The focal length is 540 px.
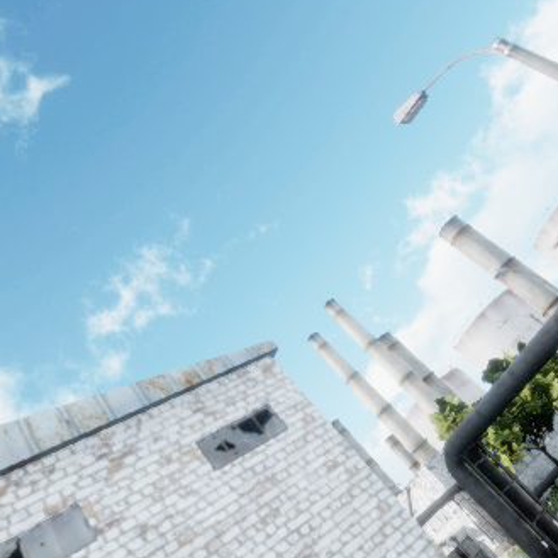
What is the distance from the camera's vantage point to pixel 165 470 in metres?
14.9

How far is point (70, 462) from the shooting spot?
1417 cm

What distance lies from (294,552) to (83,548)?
206 inches

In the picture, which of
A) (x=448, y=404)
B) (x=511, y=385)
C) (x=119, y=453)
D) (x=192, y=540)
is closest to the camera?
(x=192, y=540)

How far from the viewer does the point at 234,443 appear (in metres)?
21.6

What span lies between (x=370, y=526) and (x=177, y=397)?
659 centimetres

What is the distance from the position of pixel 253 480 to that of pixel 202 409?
103 inches

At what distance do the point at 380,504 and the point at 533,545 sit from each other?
194 inches

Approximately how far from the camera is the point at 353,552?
1491 cm

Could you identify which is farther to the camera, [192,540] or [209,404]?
[209,404]

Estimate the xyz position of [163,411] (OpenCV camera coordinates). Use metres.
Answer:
(-3.51, 3.94, 16.21)

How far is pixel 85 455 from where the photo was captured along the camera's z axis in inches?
568

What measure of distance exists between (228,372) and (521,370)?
28.6 ft

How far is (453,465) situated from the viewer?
60.4 feet

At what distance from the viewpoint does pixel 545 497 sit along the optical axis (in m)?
48.1

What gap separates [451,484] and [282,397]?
33.8 metres

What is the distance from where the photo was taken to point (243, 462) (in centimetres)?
1582

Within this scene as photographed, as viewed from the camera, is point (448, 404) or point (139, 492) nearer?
point (139, 492)

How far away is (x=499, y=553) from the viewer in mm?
41603

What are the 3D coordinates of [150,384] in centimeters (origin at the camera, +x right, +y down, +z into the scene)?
(-398, 318, 1641)

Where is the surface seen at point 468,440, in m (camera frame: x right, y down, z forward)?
(5.87, 5.04, 17.79)

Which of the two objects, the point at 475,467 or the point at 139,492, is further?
the point at 475,467

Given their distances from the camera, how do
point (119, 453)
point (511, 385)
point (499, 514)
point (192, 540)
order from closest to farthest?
point (192, 540) < point (119, 453) < point (511, 385) < point (499, 514)
